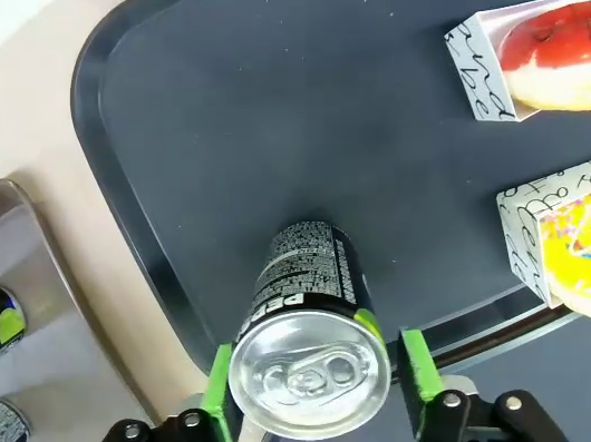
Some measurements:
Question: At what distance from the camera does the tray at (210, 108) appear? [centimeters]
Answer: 21.3cm

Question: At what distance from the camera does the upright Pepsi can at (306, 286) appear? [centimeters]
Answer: 14.3cm

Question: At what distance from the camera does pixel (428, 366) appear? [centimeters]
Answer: 12.1cm

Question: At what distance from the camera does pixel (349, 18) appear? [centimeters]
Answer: 19.4cm

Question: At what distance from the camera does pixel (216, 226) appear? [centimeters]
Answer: 23.1cm

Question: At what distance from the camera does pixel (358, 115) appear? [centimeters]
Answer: 20.8cm

